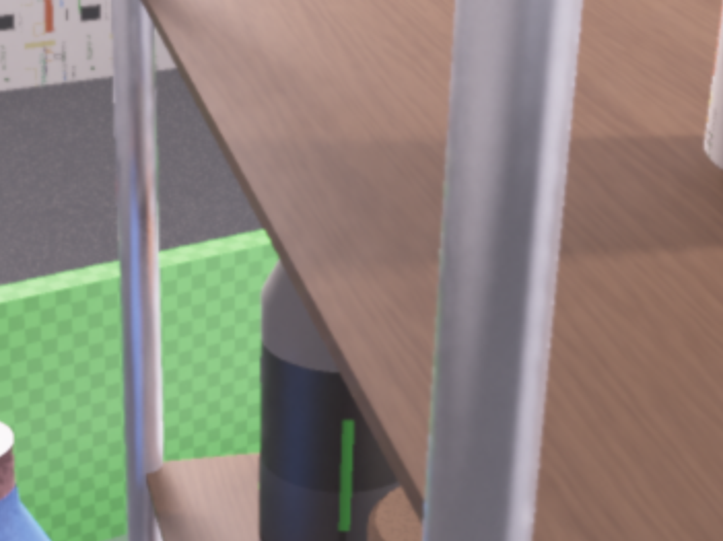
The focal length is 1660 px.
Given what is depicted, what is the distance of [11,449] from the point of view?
516 millimetres

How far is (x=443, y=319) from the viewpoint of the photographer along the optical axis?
23.2 centimetres

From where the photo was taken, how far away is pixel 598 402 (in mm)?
311

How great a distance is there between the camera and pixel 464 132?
0.719 feet

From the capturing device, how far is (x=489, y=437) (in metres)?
0.234

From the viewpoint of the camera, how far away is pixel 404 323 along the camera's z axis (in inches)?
13.38
